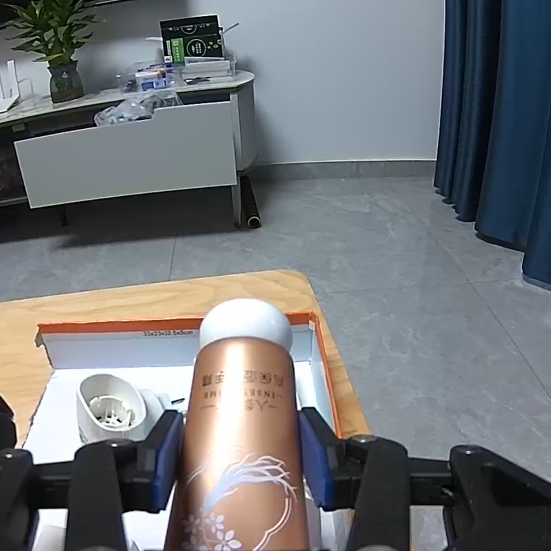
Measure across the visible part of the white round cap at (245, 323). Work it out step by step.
Physical span ≈ 2.7 cm
Edge pixels: (202, 321), (290, 326)
Span in pixels = √((290 − 202)² + (326 − 321)²) = 88 px
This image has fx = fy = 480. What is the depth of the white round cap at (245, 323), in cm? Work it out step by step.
Distance = focal length × physical span ÷ span in pixels = 480 × 2.7 ÷ 88 = 14.7 cm
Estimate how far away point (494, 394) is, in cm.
80.3
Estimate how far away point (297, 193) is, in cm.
160.3
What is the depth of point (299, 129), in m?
1.60
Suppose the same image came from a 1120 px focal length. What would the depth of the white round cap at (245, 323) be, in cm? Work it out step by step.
Distance = focal length × physical span ÷ span in pixels = 1120 × 2.7 ÷ 88 = 34.4 cm
